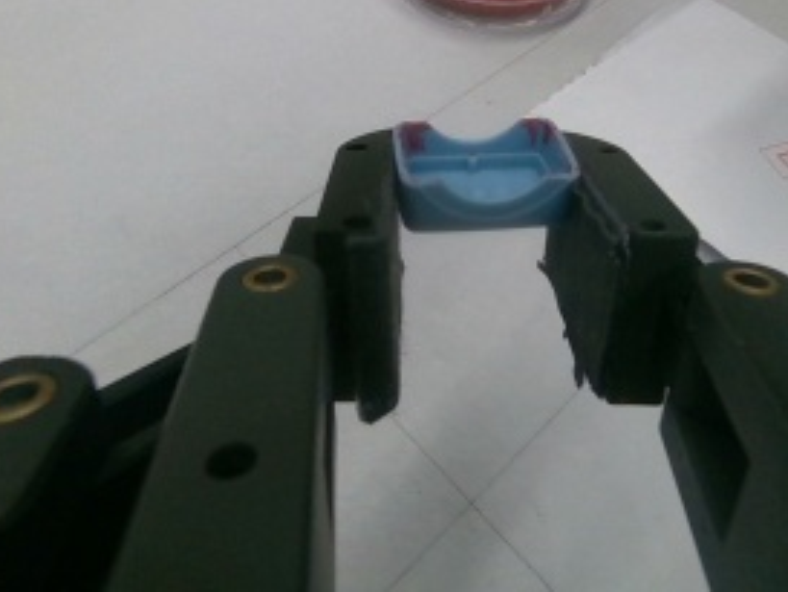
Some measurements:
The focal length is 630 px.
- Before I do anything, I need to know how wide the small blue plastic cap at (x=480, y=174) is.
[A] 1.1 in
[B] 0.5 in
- [B] 0.5 in
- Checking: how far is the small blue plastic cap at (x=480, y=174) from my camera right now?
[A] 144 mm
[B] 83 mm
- [B] 83 mm
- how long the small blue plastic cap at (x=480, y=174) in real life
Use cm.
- 2.4 cm.
